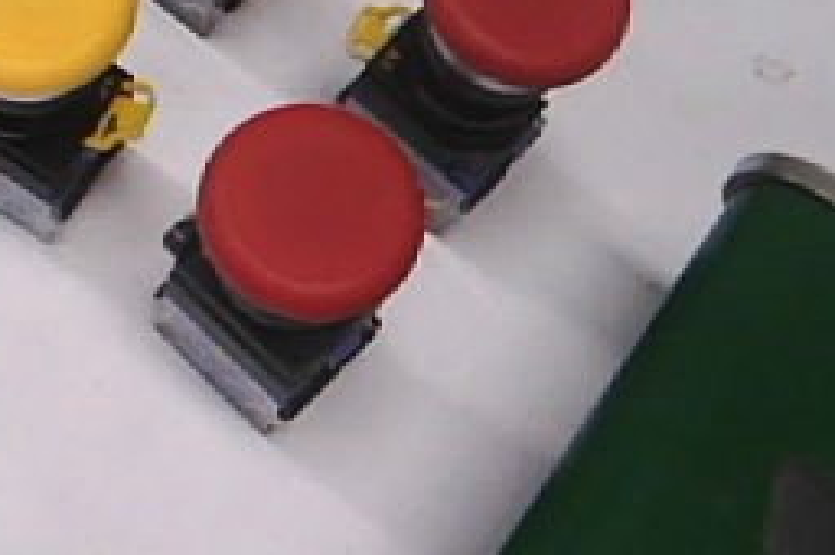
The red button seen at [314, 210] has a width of 37 mm.
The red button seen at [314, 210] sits 261 mm from the camera.
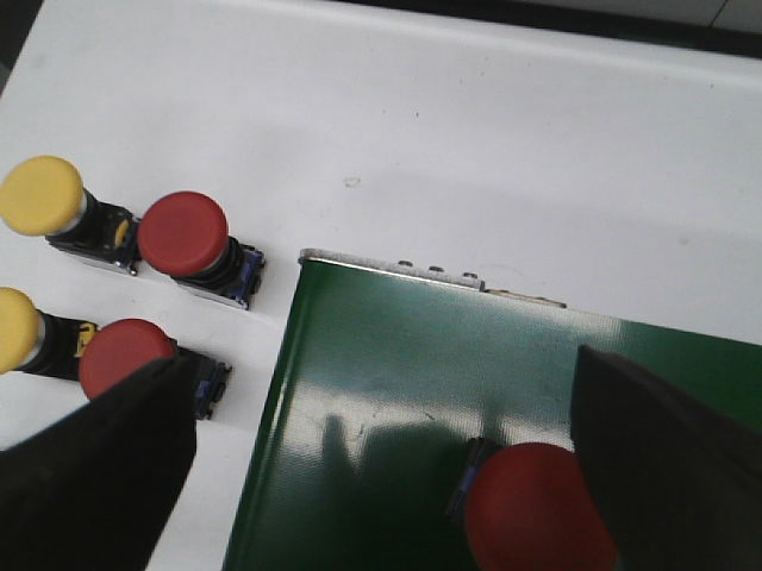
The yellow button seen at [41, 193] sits 258 mm from the camera.
